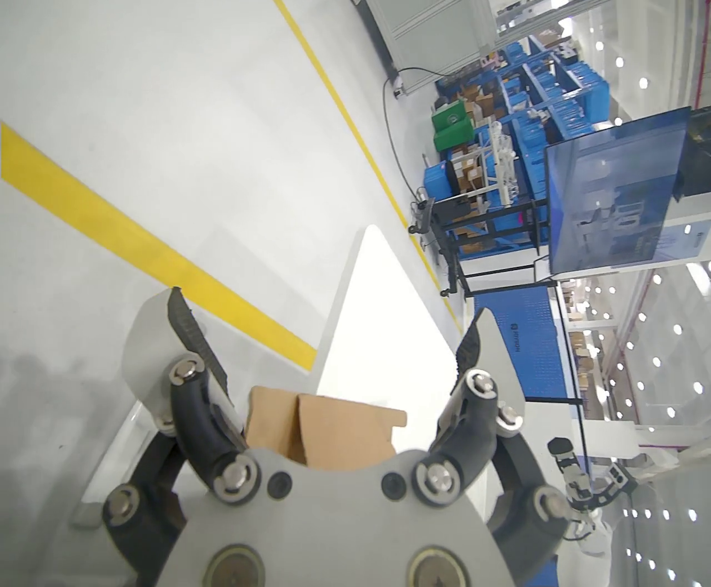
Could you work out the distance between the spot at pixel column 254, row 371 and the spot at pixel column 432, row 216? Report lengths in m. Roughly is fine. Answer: 2.18 meters
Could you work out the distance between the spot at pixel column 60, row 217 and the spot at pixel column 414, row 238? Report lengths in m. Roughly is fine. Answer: 2.31 meters
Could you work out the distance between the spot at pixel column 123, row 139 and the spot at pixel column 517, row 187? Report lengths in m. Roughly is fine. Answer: 3.06 meters
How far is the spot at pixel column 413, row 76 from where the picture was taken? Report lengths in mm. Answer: 2521 millimeters
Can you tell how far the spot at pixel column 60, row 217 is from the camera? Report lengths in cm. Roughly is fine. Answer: 53 centimeters
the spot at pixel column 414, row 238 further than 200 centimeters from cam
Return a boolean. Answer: true
